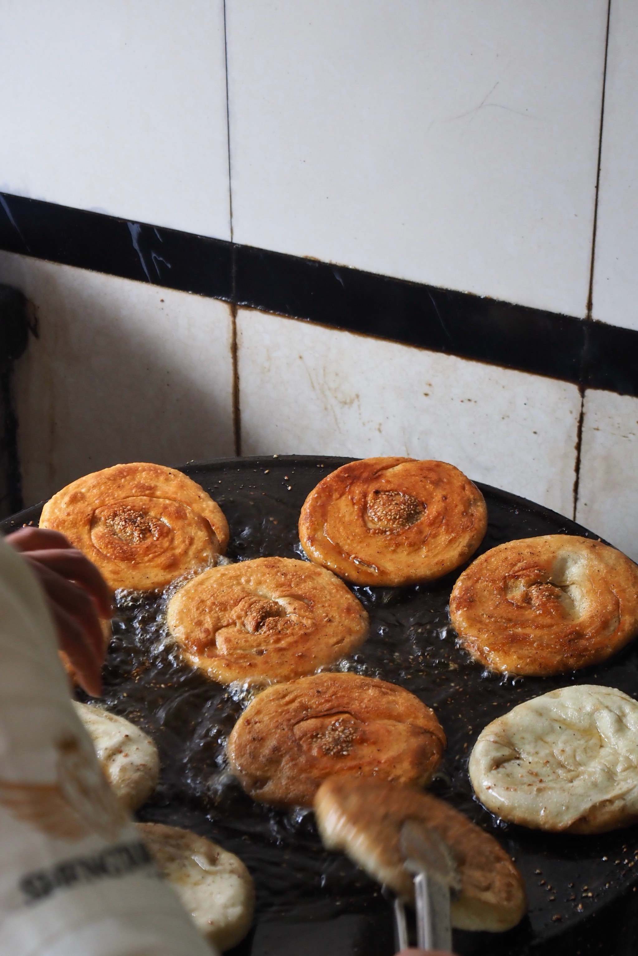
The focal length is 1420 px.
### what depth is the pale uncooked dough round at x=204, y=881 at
Roughly 838 mm.

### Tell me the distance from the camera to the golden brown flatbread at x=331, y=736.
Roughly 947 mm from the viewpoint.

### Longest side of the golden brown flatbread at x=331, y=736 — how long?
close to 142 mm

